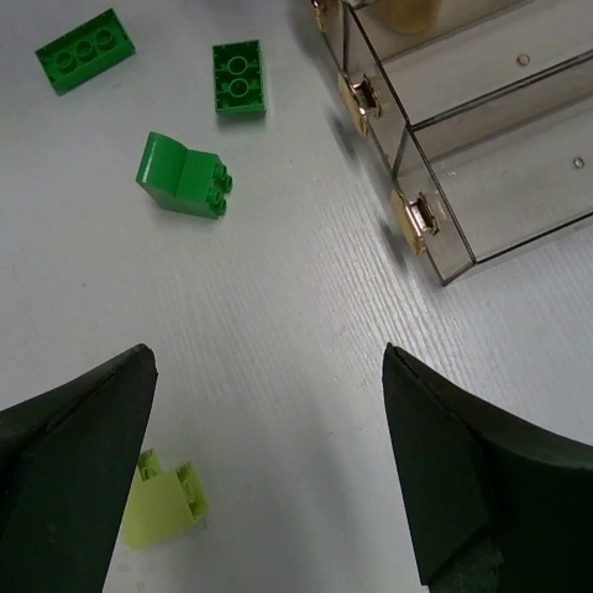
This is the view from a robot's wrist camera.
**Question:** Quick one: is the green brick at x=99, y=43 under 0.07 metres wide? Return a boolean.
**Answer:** True

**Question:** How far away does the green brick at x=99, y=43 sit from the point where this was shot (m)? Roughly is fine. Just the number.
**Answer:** 0.33

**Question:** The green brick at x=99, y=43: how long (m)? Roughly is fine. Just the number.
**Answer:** 0.06

